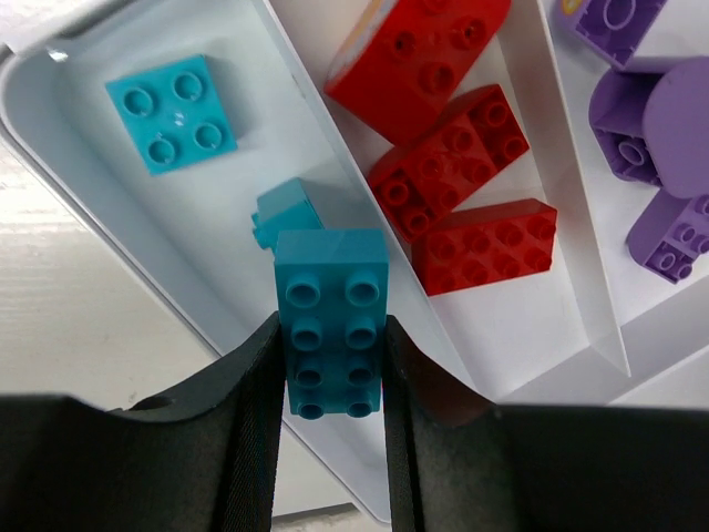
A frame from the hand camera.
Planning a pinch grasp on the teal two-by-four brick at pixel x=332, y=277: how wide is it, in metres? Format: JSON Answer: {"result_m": 0.031}
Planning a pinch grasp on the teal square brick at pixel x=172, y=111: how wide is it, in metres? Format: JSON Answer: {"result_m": 0.031}
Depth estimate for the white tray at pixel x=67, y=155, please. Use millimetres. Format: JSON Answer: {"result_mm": 133}
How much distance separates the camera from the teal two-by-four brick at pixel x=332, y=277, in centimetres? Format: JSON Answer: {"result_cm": 12.1}
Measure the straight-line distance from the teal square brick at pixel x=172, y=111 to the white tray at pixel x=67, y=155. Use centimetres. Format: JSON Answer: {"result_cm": 3.5}
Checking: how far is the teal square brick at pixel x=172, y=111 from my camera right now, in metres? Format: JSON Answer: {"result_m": 0.138}
